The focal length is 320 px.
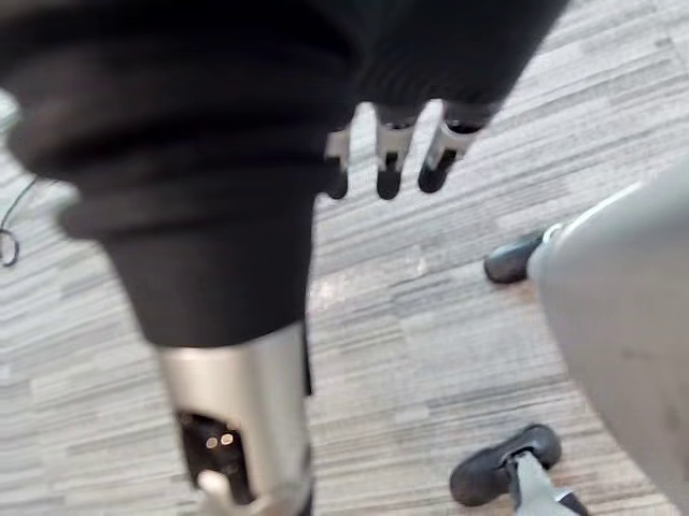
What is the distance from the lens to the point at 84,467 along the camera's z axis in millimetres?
744

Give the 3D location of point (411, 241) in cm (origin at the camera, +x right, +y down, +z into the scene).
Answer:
(13.8, -5.2, 58.6)

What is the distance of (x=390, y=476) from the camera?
55.2cm

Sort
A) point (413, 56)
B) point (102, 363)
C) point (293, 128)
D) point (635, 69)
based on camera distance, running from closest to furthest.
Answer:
point (293, 128)
point (413, 56)
point (635, 69)
point (102, 363)

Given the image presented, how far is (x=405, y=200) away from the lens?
0.597 m

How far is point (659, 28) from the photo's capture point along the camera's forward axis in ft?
1.693

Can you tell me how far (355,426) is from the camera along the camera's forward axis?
1.895 feet

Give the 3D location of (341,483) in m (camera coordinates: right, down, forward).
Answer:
(0.011, 0.380, 0.573)

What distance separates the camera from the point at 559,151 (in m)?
0.538

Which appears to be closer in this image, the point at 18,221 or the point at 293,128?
the point at 293,128

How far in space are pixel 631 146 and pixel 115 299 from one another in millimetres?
1068

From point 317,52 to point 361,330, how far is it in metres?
0.568

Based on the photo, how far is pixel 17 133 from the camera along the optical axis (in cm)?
4.2

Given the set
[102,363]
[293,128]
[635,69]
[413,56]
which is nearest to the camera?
[293,128]

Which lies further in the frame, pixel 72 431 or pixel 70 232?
pixel 72 431

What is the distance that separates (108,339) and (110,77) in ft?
2.980

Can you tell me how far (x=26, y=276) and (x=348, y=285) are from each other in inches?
35.67

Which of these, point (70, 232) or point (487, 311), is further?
point (487, 311)

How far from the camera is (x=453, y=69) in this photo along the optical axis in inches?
3.69

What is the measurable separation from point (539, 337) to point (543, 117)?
372mm

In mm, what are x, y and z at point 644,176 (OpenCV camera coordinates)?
(487, -147, 502)

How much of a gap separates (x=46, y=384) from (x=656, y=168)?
4.435 feet

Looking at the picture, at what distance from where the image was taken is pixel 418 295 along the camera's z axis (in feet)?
1.879
